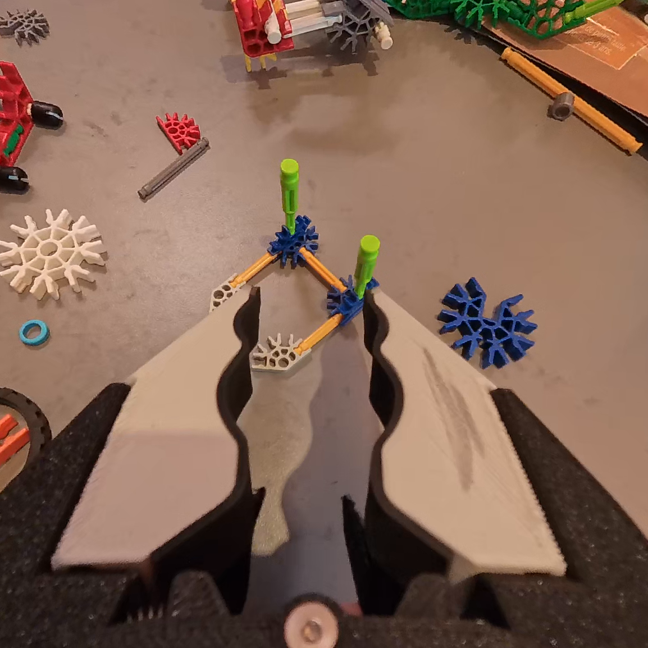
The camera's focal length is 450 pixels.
Input: I'd like the distance from the camera to pixel (287, 201).
[A] 8 centimeters
[B] 33 centimeters
[C] 16 centimeters
[D] 67 centimeters
Output: [C] 16 centimeters
Input: Which of these is closer to the viewer: pixel (111, 236) or pixel (389, 354)?
[A] pixel (389, 354)
[B] pixel (111, 236)
Output: [A] pixel (389, 354)
Input: Estimate the distance from the camera to pixel (575, 406).
[A] 17 centimeters
[B] 8 centimeters
[C] 12 centimeters
Output: [A] 17 centimeters
Input: How far away does pixel (241, 254) sit from the point where this was shot?
[A] 19 centimeters
[B] 12 centimeters
Output: [A] 19 centimeters
Input: Along the viewing direction, how far away is pixel (427, 486)?
[A] 10 centimeters
[B] 7 centimeters
Output: [B] 7 centimeters
Input: Pixel (500, 98) is how far from the camera?
[A] 24 centimeters
[B] 15 centimeters
[C] 41 centimeters
Output: [A] 24 centimeters
